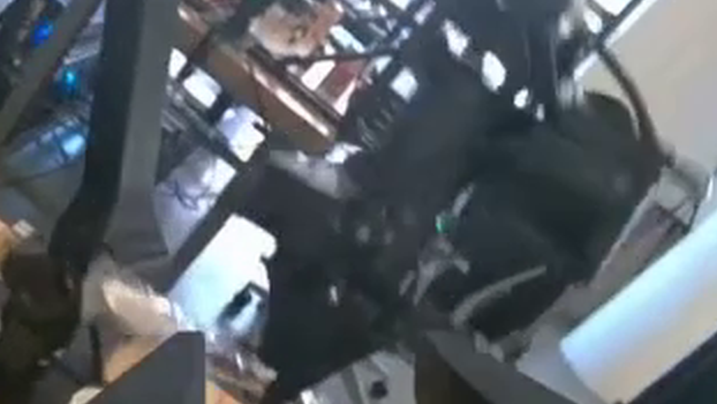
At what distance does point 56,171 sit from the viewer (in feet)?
7.256

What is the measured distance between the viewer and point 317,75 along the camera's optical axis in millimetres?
1997

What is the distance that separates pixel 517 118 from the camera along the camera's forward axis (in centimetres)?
38.5

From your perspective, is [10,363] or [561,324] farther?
[561,324]

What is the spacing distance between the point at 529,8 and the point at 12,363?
0.414m

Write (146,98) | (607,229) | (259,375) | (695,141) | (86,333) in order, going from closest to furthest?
(607,229) < (259,375) < (146,98) < (86,333) < (695,141)

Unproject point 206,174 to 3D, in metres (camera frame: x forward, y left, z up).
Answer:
(2.867, 0.600, 0.108)

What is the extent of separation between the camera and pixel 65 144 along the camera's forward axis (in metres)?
2.348

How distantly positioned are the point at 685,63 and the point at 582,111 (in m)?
4.524

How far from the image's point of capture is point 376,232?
37.3cm

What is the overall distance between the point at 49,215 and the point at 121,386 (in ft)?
6.996

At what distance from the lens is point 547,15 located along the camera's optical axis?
369 millimetres

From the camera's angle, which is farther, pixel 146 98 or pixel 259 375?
pixel 146 98

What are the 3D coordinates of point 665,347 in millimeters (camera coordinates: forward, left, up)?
(4474, -1713, -829)

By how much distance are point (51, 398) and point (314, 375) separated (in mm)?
251

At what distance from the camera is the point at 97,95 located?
1.593 ft

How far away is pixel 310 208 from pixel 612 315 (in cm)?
457.0

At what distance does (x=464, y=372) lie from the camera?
9.1 centimetres

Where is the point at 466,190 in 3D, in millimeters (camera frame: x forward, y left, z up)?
(393, -53, 6)

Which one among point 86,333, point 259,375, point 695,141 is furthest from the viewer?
point 695,141

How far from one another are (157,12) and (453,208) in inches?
9.21

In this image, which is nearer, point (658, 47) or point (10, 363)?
point (10, 363)

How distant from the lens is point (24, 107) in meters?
1.761
